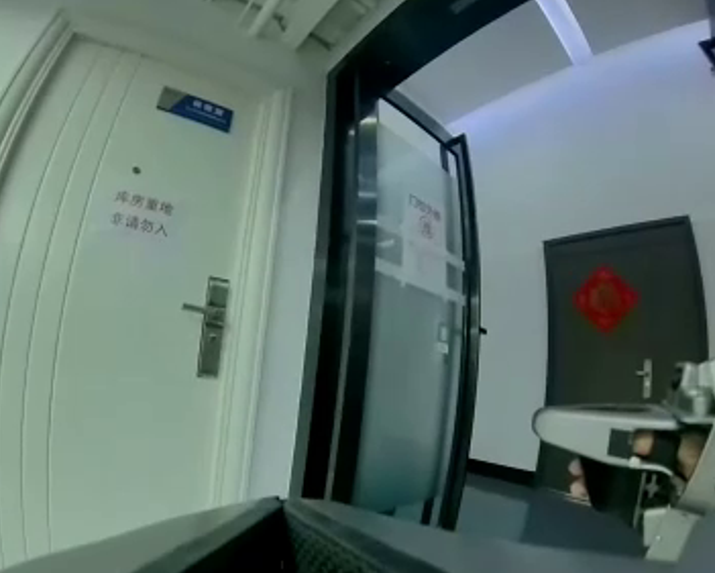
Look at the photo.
In camera coordinates, the lock plate located at x=212, y=327 has a depth of 92.2 cm.
Depth comparison of the spot at x=365, y=147 and the spot at x=257, y=378: the farther is the spot at x=365, y=147.
Of the spot at x=544, y=149 and the spot at x=104, y=363, the shallower in depth is the spot at x=104, y=363.
In the depth comparison of the spot at x=536, y=366 and the spot at x=225, y=372, the closer one is the spot at x=225, y=372.
The real-world distance between the spot at x=218, y=496 and the lock plate located at x=212, y=327 is approximately 57.9 cm.
Between the spot at x=365, y=147 and the spot at x=225, y=372, the distance is 111.7 cm.
The spot at x=218, y=496 appears at a camera distance of 78.3 cm.
